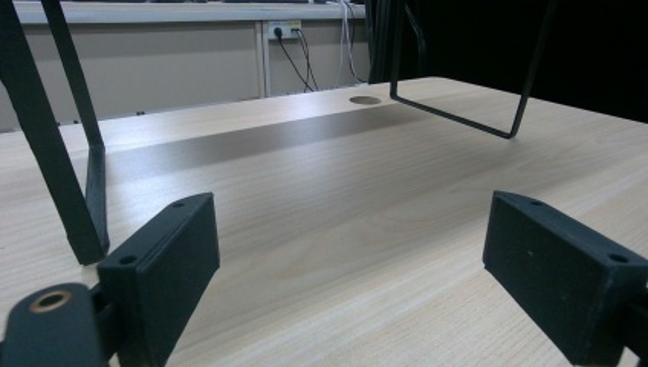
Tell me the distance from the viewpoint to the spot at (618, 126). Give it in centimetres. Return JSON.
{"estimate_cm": 38.2}

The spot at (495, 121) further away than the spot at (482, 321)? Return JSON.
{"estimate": true}

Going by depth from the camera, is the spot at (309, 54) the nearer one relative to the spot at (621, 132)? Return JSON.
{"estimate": false}

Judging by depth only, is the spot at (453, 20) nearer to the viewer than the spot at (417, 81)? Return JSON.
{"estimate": false}

